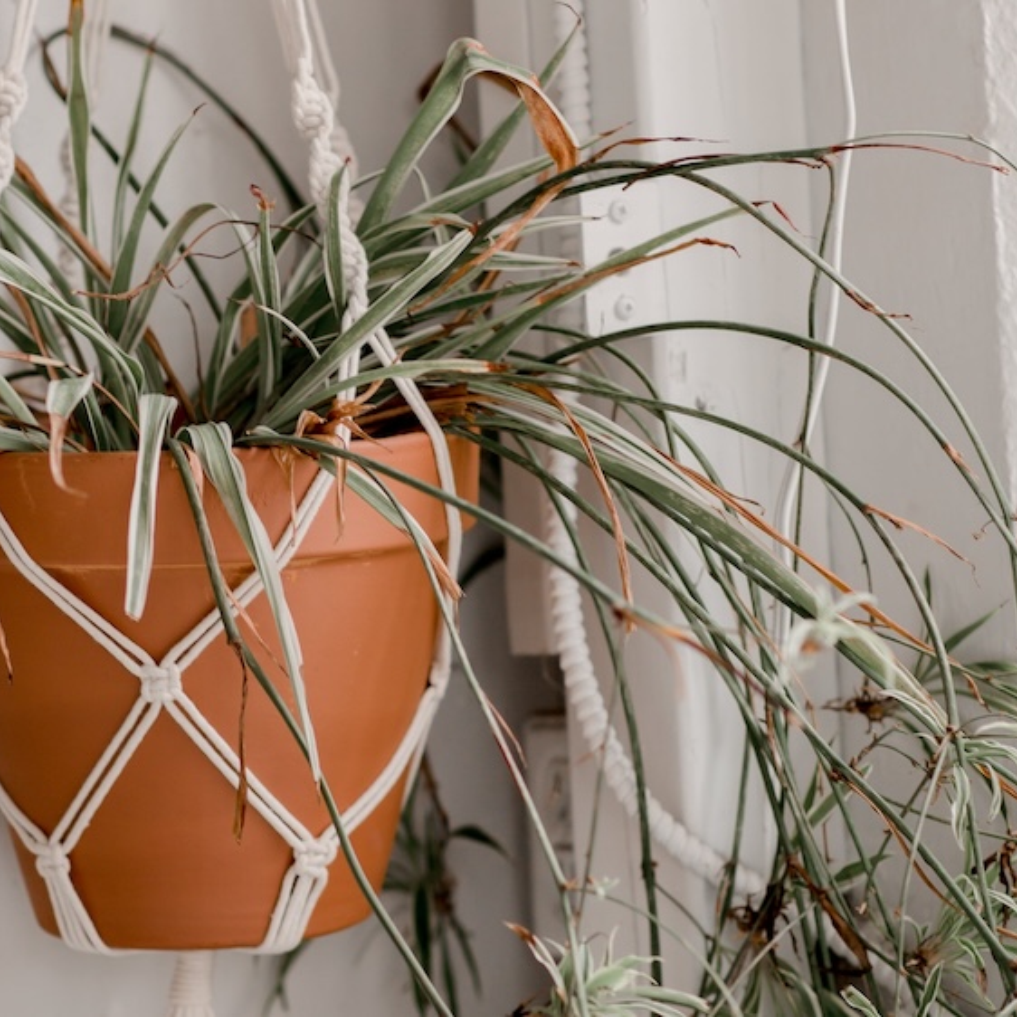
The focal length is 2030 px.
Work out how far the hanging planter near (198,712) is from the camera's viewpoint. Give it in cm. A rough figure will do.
76 centimeters
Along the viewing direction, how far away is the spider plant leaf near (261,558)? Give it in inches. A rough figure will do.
27 inches
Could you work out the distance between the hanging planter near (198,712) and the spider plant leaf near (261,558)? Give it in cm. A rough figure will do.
10 centimeters
